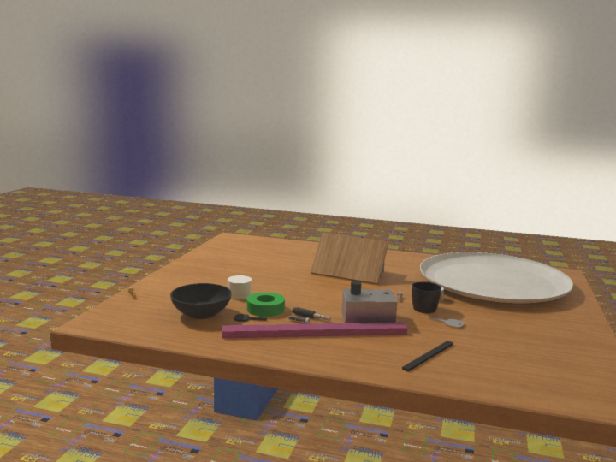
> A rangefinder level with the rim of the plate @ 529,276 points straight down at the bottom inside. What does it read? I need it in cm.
about 1.6 centimetres
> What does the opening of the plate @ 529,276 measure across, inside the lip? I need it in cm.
about 27.7 centimetres
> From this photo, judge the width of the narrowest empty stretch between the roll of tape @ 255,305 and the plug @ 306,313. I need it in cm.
about 1.6 centimetres
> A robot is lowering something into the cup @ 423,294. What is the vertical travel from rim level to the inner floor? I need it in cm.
about 3.8 centimetres
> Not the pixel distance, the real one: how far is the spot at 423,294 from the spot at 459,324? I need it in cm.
about 7.7 centimetres
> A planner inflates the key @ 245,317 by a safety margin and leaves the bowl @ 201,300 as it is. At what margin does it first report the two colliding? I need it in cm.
about 2.0 centimetres
